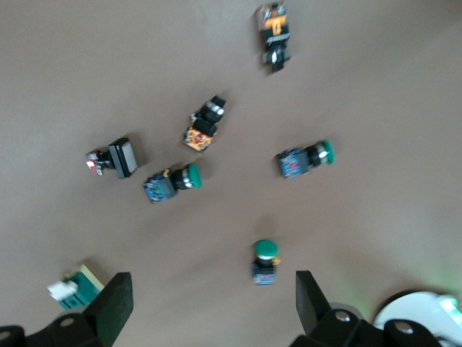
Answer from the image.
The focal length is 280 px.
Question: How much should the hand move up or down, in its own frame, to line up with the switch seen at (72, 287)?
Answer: Go 5.7in down.

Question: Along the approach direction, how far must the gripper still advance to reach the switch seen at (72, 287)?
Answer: Looks like 10.0in.

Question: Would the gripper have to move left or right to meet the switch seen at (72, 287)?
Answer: For the switch seen at (72, 287), it's left.

